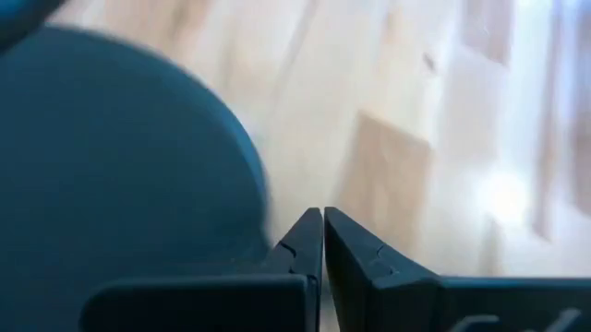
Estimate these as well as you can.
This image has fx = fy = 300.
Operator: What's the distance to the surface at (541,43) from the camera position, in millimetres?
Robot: 209 millimetres
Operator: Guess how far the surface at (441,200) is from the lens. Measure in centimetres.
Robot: 16.1 centimetres
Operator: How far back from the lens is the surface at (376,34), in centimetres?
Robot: 16.8 centimetres
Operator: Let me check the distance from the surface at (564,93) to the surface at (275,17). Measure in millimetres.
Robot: 207 millimetres
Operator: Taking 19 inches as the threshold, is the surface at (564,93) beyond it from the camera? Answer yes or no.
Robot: No
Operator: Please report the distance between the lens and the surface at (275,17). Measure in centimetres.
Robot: 15.1 centimetres
